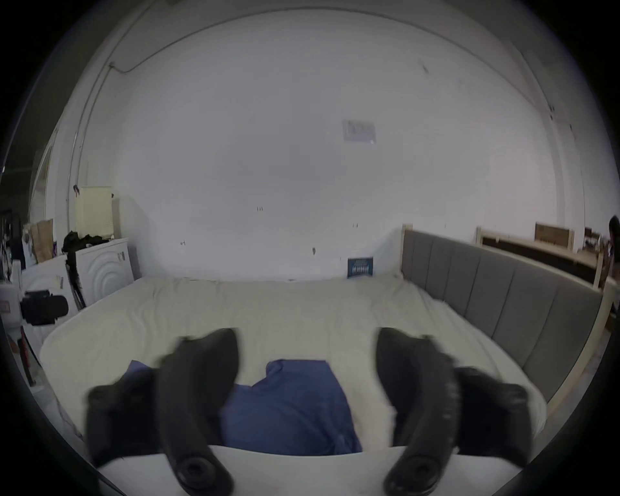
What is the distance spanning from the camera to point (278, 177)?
1099mm

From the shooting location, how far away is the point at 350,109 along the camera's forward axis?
1004 millimetres

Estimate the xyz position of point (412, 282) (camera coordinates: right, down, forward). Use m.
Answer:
(0.580, 0.194, 0.925)

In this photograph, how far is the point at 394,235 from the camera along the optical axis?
1170 mm

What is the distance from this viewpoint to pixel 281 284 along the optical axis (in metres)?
1.074

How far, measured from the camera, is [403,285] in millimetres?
932

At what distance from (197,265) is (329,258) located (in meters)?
0.971

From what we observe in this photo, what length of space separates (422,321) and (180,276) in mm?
1597

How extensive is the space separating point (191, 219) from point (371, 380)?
1389mm

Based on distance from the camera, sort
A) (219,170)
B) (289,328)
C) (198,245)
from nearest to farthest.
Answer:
(289,328), (219,170), (198,245)

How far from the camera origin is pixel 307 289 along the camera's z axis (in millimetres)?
1007

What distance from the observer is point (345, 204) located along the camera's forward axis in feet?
3.724

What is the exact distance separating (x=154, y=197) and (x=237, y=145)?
0.826 metres

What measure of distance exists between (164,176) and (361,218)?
60.24 inches

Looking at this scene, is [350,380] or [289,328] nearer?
[350,380]

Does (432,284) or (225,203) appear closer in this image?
(432,284)

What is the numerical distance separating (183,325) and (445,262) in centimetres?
113.0

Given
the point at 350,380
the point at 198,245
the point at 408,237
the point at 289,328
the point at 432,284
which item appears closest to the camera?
the point at 350,380

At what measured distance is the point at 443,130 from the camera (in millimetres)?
1009

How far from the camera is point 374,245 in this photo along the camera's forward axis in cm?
118.3

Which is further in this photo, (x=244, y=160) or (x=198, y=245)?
(x=198, y=245)

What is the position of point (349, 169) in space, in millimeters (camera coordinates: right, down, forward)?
(255, -511, 1092)

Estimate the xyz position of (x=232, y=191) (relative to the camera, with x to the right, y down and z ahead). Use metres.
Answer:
(-0.519, -0.378, 1.110)
